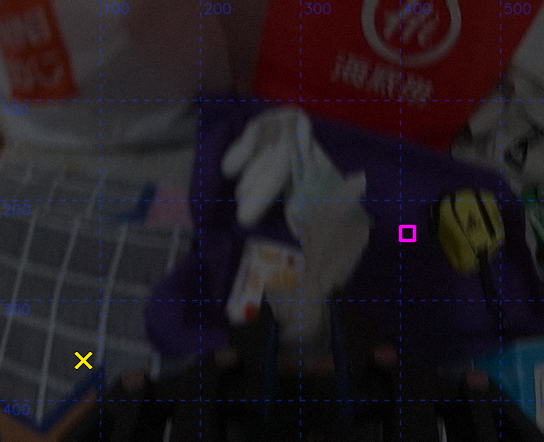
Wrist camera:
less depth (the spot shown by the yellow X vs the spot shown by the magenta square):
The spot shown by the yellow X.
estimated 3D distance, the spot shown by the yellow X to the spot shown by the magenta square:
11.2 in.
